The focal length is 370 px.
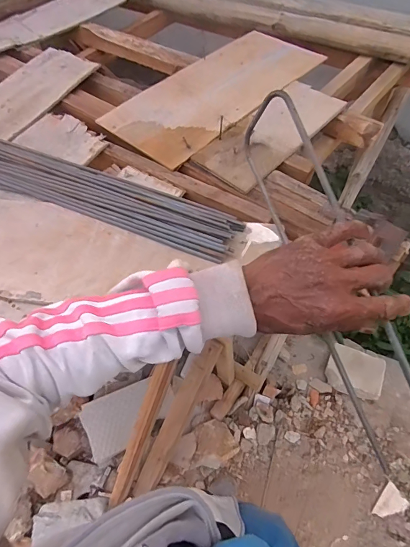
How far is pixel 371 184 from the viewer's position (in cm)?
177.2

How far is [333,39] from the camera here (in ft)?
3.679

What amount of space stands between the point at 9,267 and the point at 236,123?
21.63 inches

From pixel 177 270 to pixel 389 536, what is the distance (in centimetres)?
142.2

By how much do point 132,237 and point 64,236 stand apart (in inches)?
4.81

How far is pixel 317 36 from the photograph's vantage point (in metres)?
1.139

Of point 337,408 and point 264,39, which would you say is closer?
point 264,39

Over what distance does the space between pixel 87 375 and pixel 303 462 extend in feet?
4.205

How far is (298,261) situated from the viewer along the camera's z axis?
1.061 ft

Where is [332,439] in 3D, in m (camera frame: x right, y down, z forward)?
(0.476, 0.623, 1.382)

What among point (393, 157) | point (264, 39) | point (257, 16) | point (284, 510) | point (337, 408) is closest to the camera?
point (264, 39)

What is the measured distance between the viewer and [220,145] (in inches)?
30.58

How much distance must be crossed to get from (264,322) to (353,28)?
115.8 centimetres

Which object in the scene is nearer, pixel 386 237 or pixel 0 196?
pixel 386 237

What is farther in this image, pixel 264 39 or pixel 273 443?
pixel 273 443

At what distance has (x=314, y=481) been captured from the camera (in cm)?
133.2

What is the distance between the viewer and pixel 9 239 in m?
0.668

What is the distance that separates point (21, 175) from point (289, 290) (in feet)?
2.181

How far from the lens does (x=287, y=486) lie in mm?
1327

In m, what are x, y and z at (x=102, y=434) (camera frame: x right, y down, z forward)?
(-0.362, 0.571, 1.305)

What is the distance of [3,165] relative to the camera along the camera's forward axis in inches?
30.53

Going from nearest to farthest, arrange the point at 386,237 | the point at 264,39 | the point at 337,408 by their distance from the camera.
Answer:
1. the point at 386,237
2. the point at 264,39
3. the point at 337,408

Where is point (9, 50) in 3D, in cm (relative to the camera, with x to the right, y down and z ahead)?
(-57.3, -65.2, 107.7)
